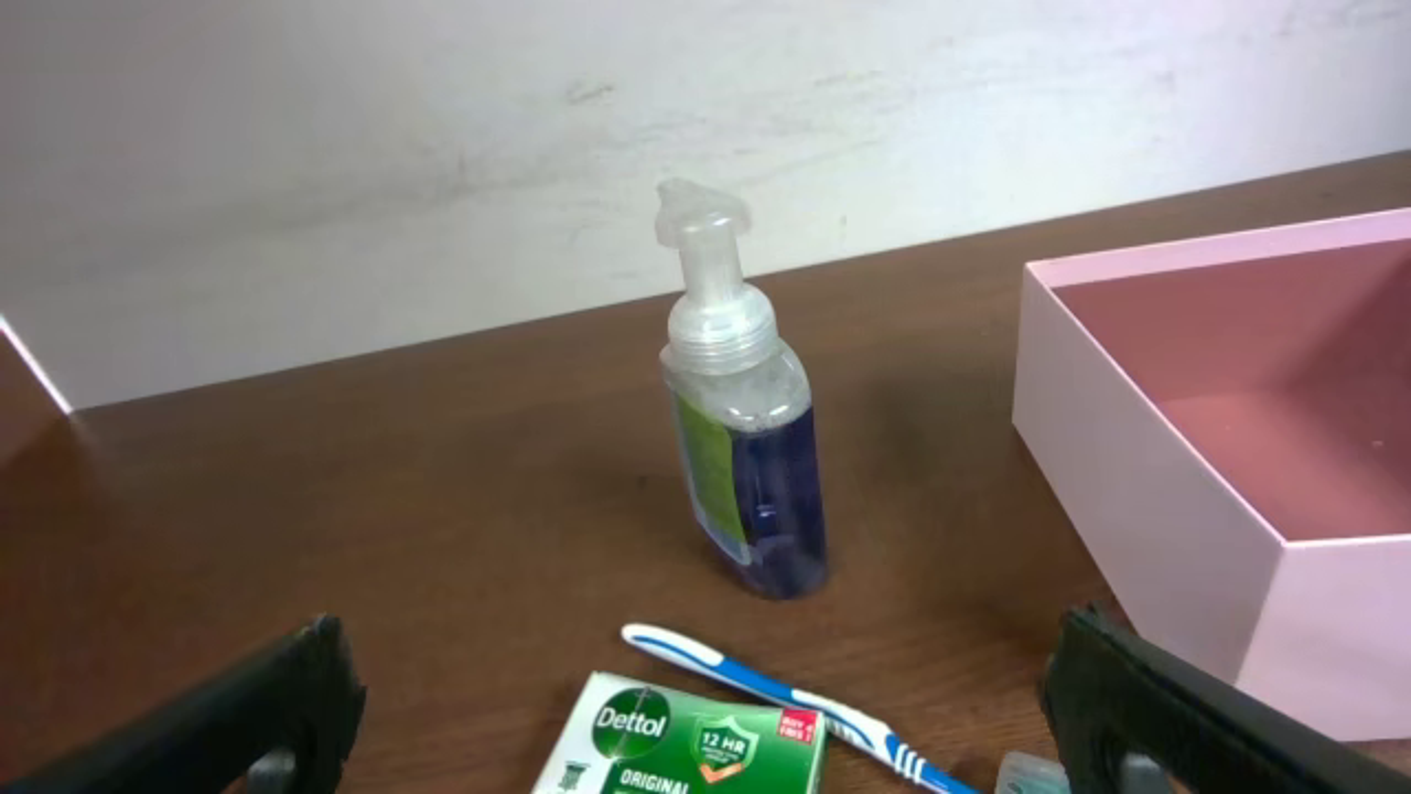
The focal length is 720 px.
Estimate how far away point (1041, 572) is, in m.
0.305
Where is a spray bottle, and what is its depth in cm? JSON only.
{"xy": [737, 382], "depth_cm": 26.1}
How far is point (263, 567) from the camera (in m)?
0.404
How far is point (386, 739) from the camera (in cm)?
29.2
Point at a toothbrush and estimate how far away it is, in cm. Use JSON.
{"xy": [865, 731], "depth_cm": 24.6}
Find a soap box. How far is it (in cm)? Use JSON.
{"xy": [653, 739], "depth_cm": 23.5}
